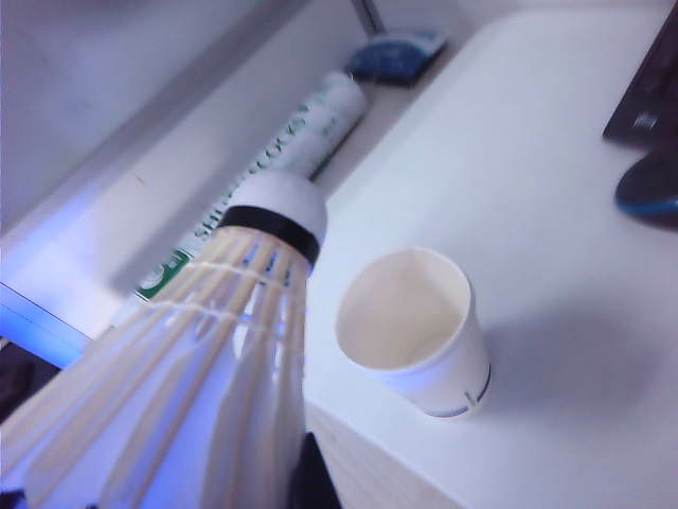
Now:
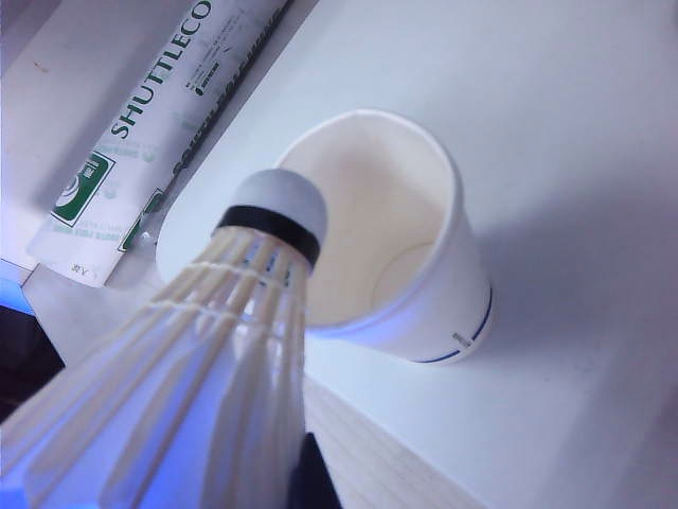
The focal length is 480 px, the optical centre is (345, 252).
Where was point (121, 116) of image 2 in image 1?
[204, 223]
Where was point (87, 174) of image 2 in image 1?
[171, 265]
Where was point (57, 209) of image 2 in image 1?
[142, 290]
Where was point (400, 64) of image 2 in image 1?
[427, 207]
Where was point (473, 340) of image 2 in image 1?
[477, 402]
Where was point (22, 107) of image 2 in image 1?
[121, 209]
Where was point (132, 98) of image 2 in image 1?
[214, 210]
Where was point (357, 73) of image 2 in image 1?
[395, 210]
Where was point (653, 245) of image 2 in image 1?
[599, 344]
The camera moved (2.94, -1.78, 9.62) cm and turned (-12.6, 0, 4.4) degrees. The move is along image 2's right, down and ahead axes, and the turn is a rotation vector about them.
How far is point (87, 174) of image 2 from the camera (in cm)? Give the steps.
Same point in image 1: (171, 265)
Lens distortion: small
With the camera's turn undone = (171, 265) rotated by (12.6, 0, -4.4) degrees = (166, 172)
Shift in x = 166 - 87 = 79 px
Pixels from centre = 166 - 345 = -179 px
Depth = (focal length · move right - pixels from centre · move ahead) / shift = (480 · 2.94 - (-179) · 9.62) / 79 = (1411.2 - (-1721.98)) / 79 = 3133.18 / 79 = 39.7 cm
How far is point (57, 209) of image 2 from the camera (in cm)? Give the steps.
Same point in image 1: (142, 290)
Lens distortion: small
With the camera's turn undone = (142, 290) rotated by (12.6, 0, -4.4) degrees = (141, 200)
Shift in x = 141 - 57 = 84 px
Pixels from centre = 141 - 345 = -204 px
Depth = (focal length · move right - pixels from centre · move ahead) / shift = (480 · 2.94 - (-204) · 9.62) / 84 = (1411.2 - (-1962.48)) / 84 = 3373.68 / 84 = 40.2 cm
